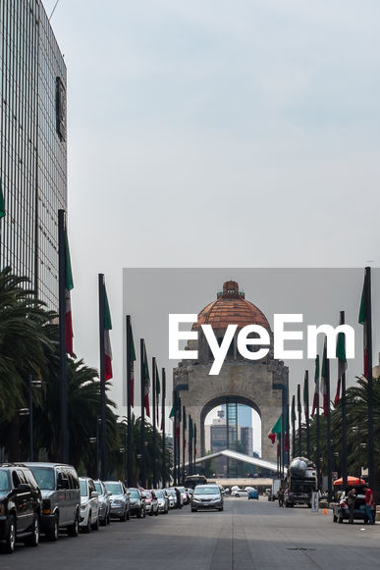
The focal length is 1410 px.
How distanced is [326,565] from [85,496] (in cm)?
1776

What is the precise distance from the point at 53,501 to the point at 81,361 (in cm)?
4177

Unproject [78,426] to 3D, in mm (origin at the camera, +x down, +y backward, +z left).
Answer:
(7405, -73644, 5854)

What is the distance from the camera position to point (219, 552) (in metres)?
30.2

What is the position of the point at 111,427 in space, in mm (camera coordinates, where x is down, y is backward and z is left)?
(8000, -78946, 4408)

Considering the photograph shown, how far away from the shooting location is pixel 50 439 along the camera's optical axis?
72803 millimetres

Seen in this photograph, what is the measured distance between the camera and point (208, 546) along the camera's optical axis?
3315 centimetres

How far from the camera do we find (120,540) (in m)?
36.7

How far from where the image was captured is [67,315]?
2151 inches

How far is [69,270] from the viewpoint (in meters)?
54.7

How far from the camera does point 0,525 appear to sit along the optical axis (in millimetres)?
28710

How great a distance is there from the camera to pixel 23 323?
47.7 metres

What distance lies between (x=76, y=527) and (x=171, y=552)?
9.40m

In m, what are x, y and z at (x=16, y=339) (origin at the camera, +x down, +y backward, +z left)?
(1.87, -47.75, 5.87)

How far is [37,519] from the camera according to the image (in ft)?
106
